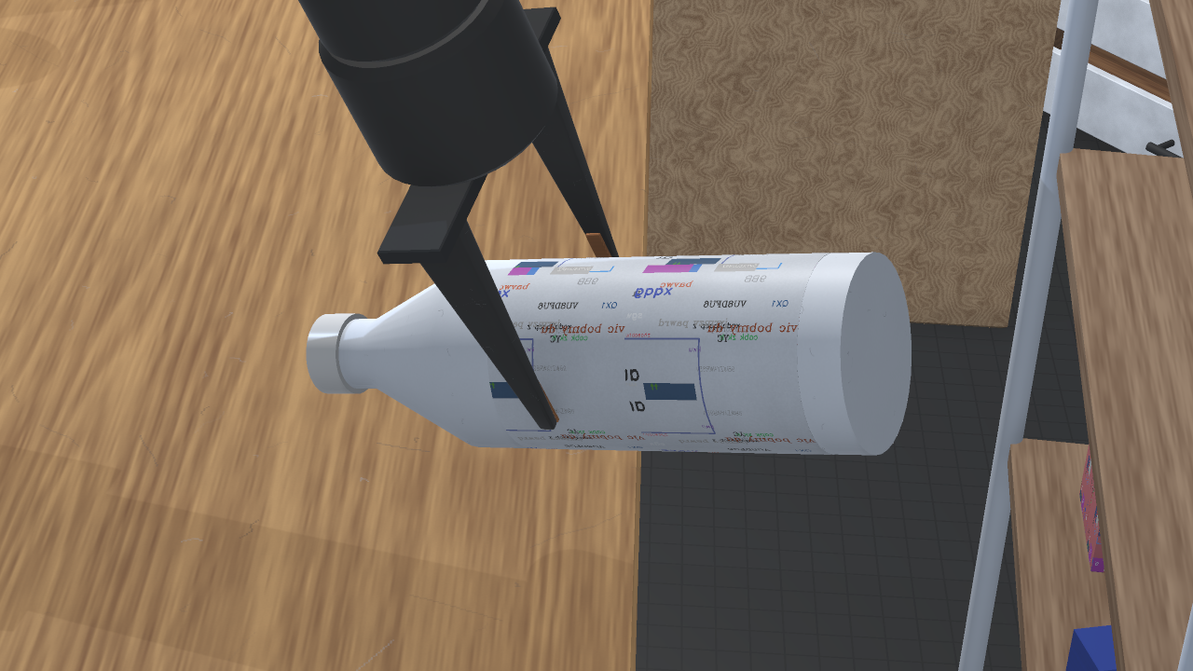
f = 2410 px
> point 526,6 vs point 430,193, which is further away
Point 526,6.
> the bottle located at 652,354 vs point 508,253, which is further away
Point 508,253.
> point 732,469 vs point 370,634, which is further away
Point 732,469.
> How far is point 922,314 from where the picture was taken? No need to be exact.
2.5 m.
